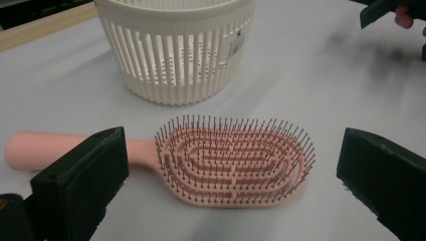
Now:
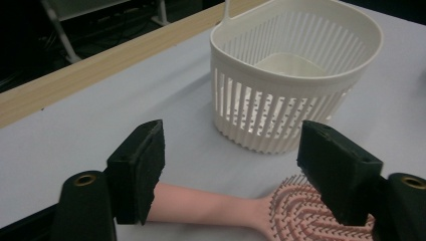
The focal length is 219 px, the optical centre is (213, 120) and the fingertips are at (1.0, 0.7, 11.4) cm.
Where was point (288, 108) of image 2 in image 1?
[179, 49]
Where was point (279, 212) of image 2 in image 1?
[170, 149]
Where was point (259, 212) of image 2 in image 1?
[149, 149]
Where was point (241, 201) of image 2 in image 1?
[135, 142]
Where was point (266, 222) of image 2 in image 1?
[154, 157]
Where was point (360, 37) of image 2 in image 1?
out of view
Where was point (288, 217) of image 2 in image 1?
[179, 153]
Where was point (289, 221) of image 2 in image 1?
[180, 156]
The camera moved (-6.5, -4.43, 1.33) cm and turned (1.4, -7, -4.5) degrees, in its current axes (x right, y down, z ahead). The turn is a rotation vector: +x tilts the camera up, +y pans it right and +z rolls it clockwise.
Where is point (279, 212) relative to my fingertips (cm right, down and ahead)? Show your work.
Match in image 1: (170, 149)
Lens distortion: small
With the camera's turn undone = (170, 149) rotated by (-1.4, 7, 4.5) degrees = (195, 152)
Shift in x = 195 - 279 = -84 px
Pixels from centre = 195 - 213 = -18 px
Depth = (focal length * move right - pixels from centre * move ahead) / shift = (219 * (-6.5) - (-18) * 1.33) / (-84) = (-1423.5 - (-23.94)) / (-84) = -1399.56 / (-84) = 16.7 cm
Right of the camera = (x - centre x) * depth / focal length = (279 - 213) * 16.7 / 219 = 5.0 cm
Down from the camera = (y - centre y) * depth / focal length = (212 - 120) * 16.7 / 219 = 7.0 cm
Offset = (right, down, depth) - fingertips = (5.0, 7.0, 16.7) - (1.0, 0.7, 11.4) = (4.0, 6.3, 5.3) cm
Would closing now pinch that exact spot? no
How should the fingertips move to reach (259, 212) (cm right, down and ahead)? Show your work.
Match in image 1: (149, 149)
Lens distortion: small
With the camera's turn undone = (149, 149) rotated by (-1.4, 7, 4.5) degrees = (175, 150)
Shift in x = 175 - 259 = -84 px
Pixels from centre = 175 - 213 = -38 px
Depth = (focal length * move right - pixels from centre * move ahead) / shift = (219 * (-6.5) - (-38) * 1.33) / (-84) = (-1423.5 - (-50.54)) / (-84) = -1372.96 / (-84) = 16.3 cm
Right of the camera = (x - centre x) * depth / focal length = (259 - 213) * 16.3 / 219 = 3.4 cm
Down from the camera = (y - centre y) * depth / focal length = (212 - 120) * 16.3 / 219 = 6.8 cm
Offset = (right, down, depth) - fingertips = (3.4, 6.8, 16.3) - (1.0, 0.7, 11.4) = (2.4, 6.1, 4.9) cm
Would closing now pinch that exact spot? no
